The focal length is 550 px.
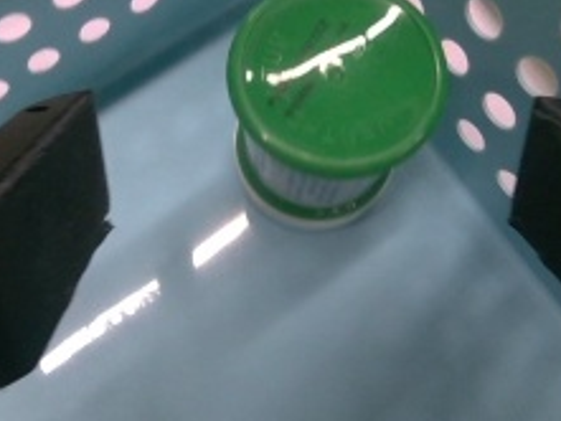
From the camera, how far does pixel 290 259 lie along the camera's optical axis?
14.5cm

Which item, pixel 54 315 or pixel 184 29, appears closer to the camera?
pixel 54 315

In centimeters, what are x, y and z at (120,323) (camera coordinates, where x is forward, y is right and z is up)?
(14.3, -4.1, -2.9)

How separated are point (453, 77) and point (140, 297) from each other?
94 millimetres

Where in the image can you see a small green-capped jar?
[333, 95]

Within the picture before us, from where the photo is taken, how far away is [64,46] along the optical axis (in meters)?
0.134

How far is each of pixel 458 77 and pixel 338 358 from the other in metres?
0.074

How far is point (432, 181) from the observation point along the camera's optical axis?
14.9cm

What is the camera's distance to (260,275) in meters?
0.145

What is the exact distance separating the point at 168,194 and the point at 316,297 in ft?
0.157

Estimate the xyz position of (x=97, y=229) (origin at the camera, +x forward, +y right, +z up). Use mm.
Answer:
(99, -33, -3)

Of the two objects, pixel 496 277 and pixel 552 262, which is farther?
pixel 496 277

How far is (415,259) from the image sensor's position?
0.477 feet

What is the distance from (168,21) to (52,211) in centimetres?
8.5

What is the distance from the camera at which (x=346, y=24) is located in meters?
0.099

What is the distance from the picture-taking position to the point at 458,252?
0.478 feet

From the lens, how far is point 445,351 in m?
0.141
